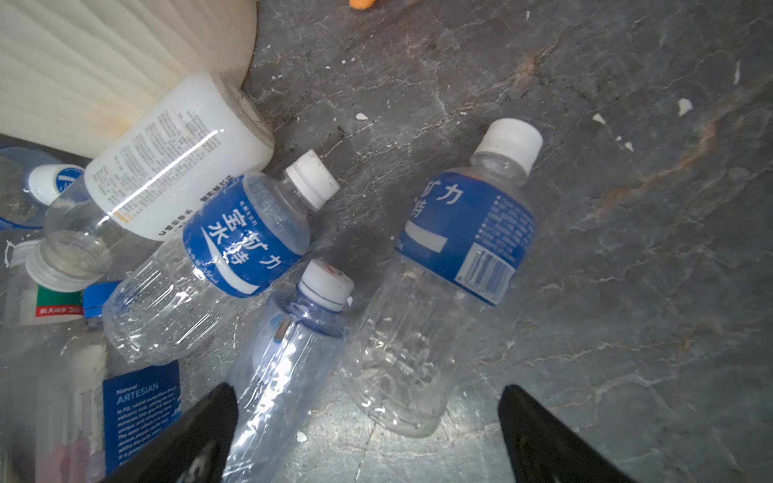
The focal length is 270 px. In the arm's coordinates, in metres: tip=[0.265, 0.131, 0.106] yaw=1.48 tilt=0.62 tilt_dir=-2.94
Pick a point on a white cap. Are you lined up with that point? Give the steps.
White cap: at (307, 172)
Where the gripper would land if lowered vertically: (382, 361)
Error right in the picture ≈ -0.045 m
Error up in the picture ≈ 0.097 m
Picture right, in the arm's axes = (cos(yaw), sin(yaw)) = (cos(1.48), sin(1.48)) = (0.091, 0.996)
Picture up, in the arm's axes = (-sin(yaw), cos(yaw)) = (-0.996, 0.091)
Move = error right * picture right + error up * picture up = -0.045 * (0.091, 0.996) + 0.097 * (-0.996, 0.091) = (-0.101, -0.036) m
Goal = tip + move = (0.265, 0.131) + (-0.101, -0.036) = (0.164, 0.095) m
Distance to move = sqrt((-0.101)^2 + (-0.036)^2) = 0.107 m
Lined up (within 0.02 m)? 0.107 >= 0.02, so no
